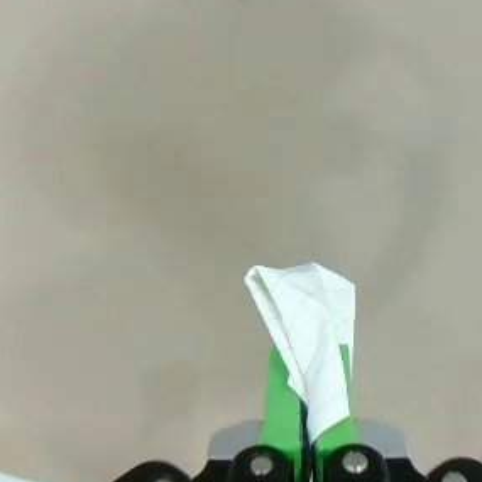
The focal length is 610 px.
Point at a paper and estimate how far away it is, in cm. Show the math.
Location: (306, 303)
Edge pixels: (293, 267), (349, 405)
Size in pixels = sqrt((349 - 293)^2 + (405 - 267)^2) = 149 px
True size: about 3.3 cm
Depth = focal length * true size / size in pixels = 610 * 3.3 / 149 = 13.5 cm
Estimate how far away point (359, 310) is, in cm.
33.5
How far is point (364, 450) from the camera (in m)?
0.105
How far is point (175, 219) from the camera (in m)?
0.299
